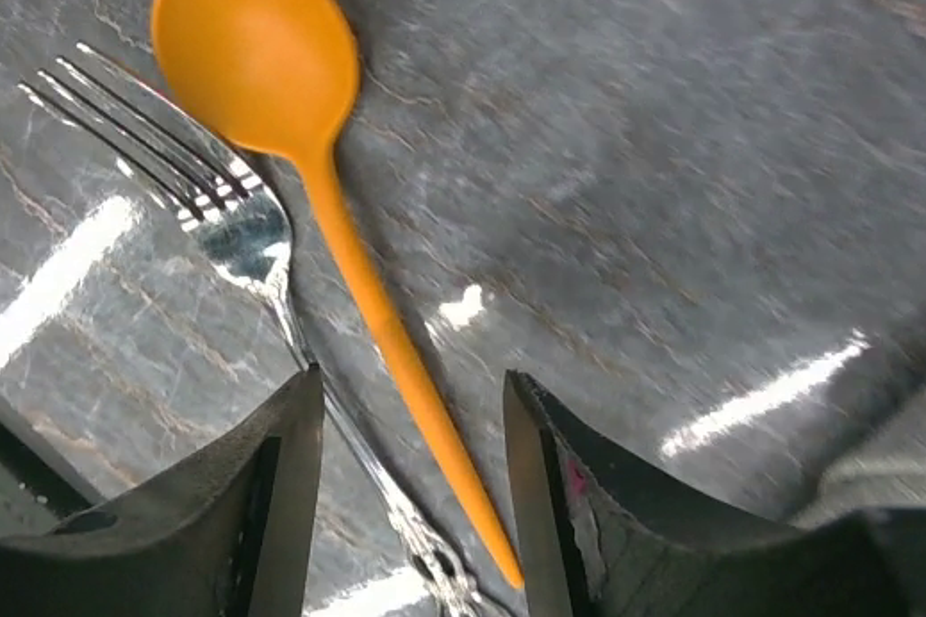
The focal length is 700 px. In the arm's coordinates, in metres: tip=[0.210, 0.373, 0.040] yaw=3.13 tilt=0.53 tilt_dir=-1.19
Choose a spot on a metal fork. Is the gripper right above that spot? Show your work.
Metal fork: at (229, 209)
Going straight down, the gripper lands at: (436, 335)
Offset right in the picture ≈ -0.051 m
Offset up in the picture ≈ 0.030 m
Picture right, in the arm's axes = (cos(yaw), sin(yaw)) = (cos(3.13), sin(3.13)) = (-1.000, 0.012)
Picture up, in the arm's axes = (-sin(yaw), cos(yaw)) = (-0.012, -1.000)
Move = offset right × picture right + offset up × picture up = -0.051 × (-1.000, 0.012) + 0.030 × (-0.012, -1.000) = (0.051, -0.031) m
Target = tip + move = (0.210, 0.373) + (0.051, -0.031) = (0.261, 0.342) m
Length of the move = √(0.051² + (-0.031)²) = 0.060 m
Lined up (within 0.02 m)? 0.060 ≥ 0.02, so no
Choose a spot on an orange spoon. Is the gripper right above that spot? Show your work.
Orange spoon: at (256, 49)
Going straight down, the gripper lands at: (436, 335)
Offset right in the picture ≈ -0.034 m
Offset up in the picture ≈ 0.069 m
Picture right, in the arm's axes = (cos(yaw), sin(yaw)) = (cos(3.13), sin(3.13)) = (-1.000, 0.012)
Picture up, in the arm's axes = (-sin(yaw), cos(yaw)) = (-0.012, -1.000)
Move = offset right × picture right + offset up × picture up = -0.034 × (-1.000, 0.012) + 0.069 × (-0.012, -1.000) = (0.033, -0.069) m
Target = tip + move = (0.210, 0.373) + (0.033, -0.069) = (0.243, 0.304) m
Length of the move = √(0.033² + (-0.069)²) = 0.076 m
Lined up (within 0.02 m)? 0.076 ≥ 0.02, so no
